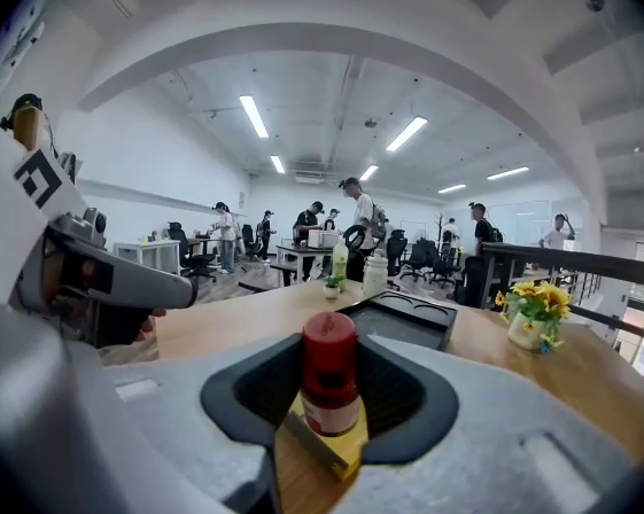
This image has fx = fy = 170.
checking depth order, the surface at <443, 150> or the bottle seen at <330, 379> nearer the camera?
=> The bottle seen at <330, 379>.
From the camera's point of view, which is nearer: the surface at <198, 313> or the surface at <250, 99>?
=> The surface at <198, 313>.
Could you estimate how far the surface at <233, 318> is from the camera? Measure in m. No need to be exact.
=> 0.4 meters.
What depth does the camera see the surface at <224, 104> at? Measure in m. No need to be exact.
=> 2.4 meters.
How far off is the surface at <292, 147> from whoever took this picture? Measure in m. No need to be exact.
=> 4.3 meters.
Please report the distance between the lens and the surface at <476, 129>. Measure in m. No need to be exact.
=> 2.4 meters.
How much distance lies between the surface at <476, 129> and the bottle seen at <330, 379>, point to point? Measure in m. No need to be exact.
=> 4.9 meters.
